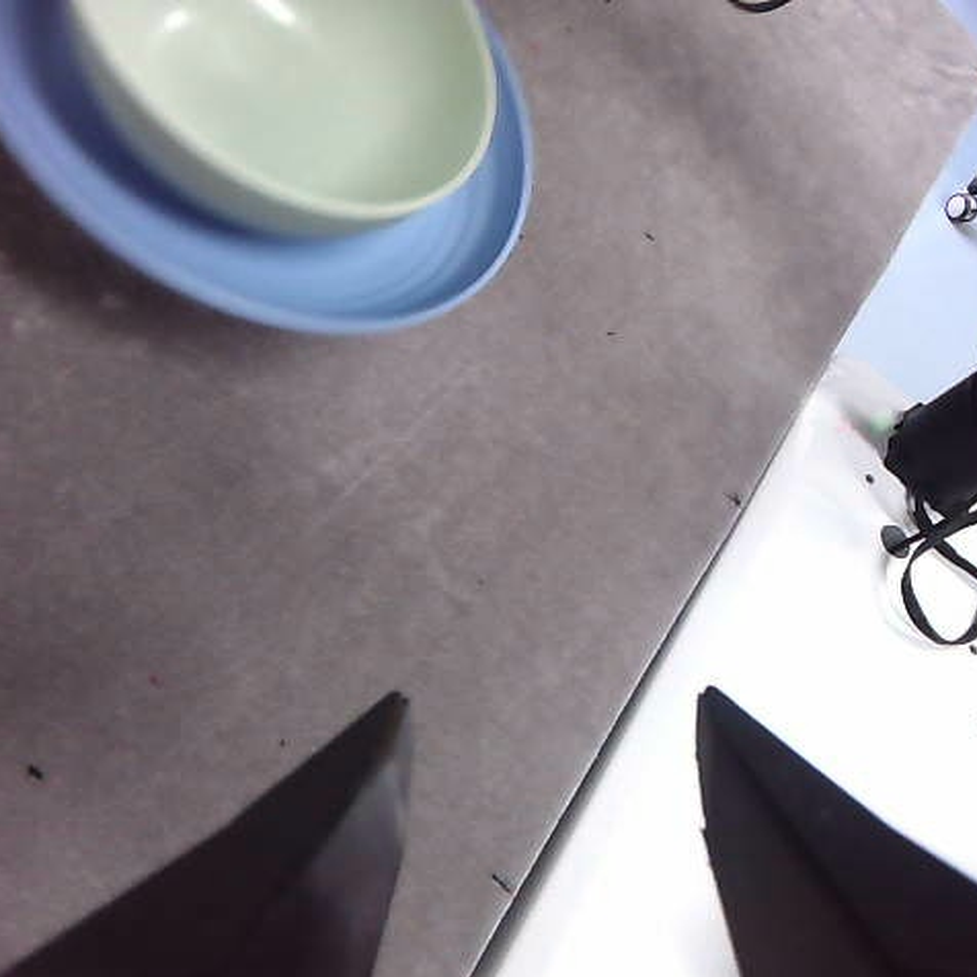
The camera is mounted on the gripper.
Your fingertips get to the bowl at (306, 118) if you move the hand 4.6 inches left, 3.2 inches up and 14.2 inches forward.
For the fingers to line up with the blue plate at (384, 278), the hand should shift 3.1 inches left.
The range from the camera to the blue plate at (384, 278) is 16.6 inches.
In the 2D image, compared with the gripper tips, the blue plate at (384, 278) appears higher.
